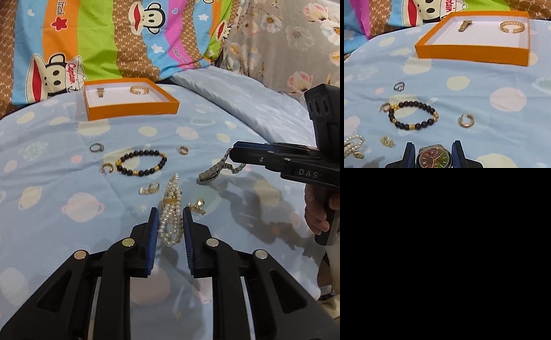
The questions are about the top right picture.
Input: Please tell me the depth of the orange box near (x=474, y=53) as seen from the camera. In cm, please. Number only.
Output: 30.1
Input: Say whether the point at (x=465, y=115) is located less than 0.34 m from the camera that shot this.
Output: Yes
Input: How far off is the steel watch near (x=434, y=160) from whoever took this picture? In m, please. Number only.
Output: 0.114
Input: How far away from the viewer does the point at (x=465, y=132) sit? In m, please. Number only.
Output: 0.202
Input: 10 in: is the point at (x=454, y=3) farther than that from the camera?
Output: Yes
